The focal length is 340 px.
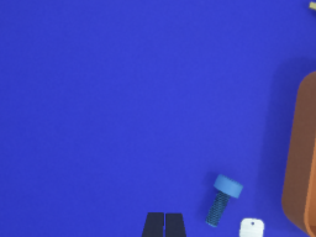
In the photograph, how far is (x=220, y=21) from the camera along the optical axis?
0.40 m

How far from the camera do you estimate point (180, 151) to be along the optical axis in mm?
407

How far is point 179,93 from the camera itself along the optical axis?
40.6cm

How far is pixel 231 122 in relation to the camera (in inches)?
15.99
